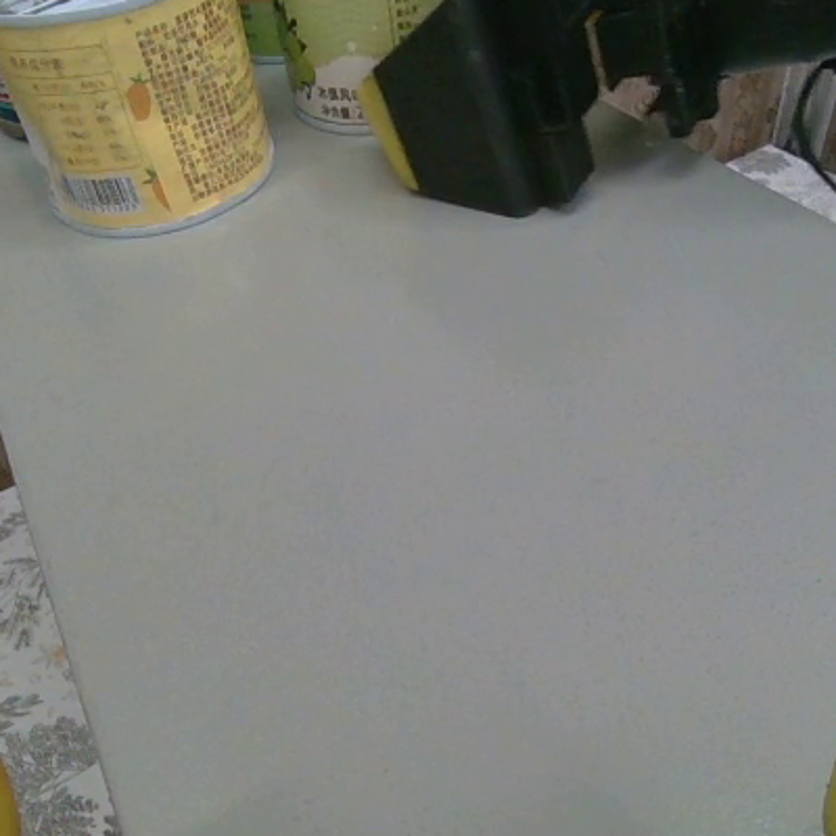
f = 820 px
**From the camera's view, if a tape measure were pulled out from the gripper to reach the yellow can seen at column 130, row 82, which way would it extend, left or right?**
left

**A tool is carried from the greenish label seen at column 339, row 32 straight over to the yellow can seen at column 130, row 82. Does it head right or left in the picture?**
left

